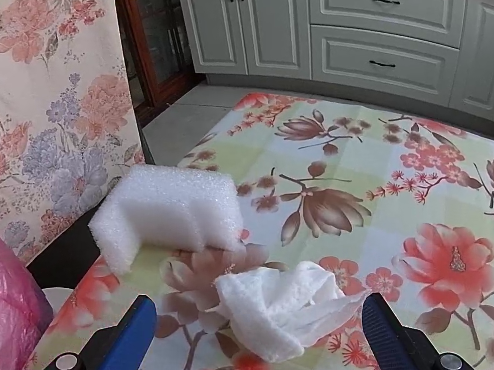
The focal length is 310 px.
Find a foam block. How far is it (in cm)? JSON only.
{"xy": [161, 206], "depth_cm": 19.0}
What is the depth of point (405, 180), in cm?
24.3
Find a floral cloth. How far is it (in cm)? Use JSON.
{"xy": [490, 247], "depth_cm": 18.8}
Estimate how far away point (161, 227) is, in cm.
20.1
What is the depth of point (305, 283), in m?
0.152
